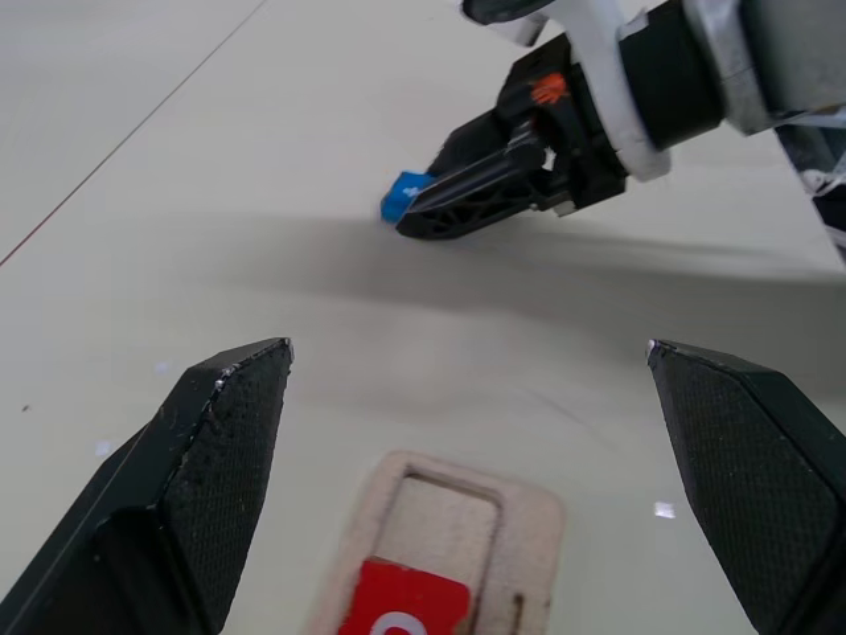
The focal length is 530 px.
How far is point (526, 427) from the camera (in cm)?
17.7
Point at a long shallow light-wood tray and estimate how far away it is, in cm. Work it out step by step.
Pixel: (456, 529)
Edge pixels: (343, 540), (554, 577)
Span in the image = √((554 − 343)² + (577 − 540)²) = 214 px
Physical span ≈ 6.1 cm
Distance from the camera = focal length × physical span ÷ span in the image = 530 × 6.1 ÷ 214 = 15.1 cm
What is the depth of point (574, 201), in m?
0.210
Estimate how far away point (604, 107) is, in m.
0.178
